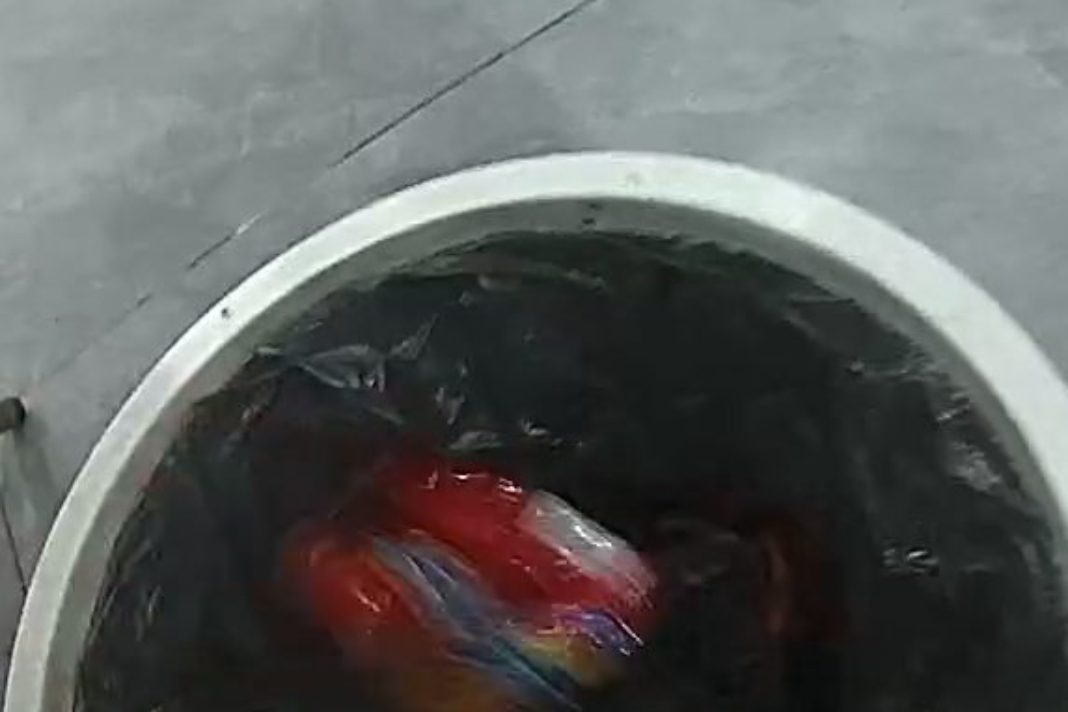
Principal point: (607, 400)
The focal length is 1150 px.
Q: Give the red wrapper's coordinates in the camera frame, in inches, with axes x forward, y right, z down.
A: 12.1, -1.3, 1.6
